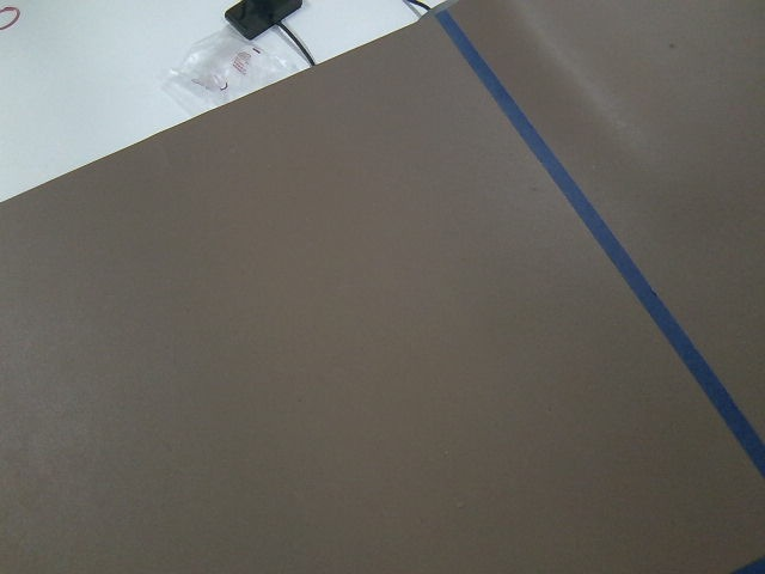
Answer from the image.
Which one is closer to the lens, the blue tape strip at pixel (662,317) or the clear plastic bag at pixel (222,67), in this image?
the blue tape strip
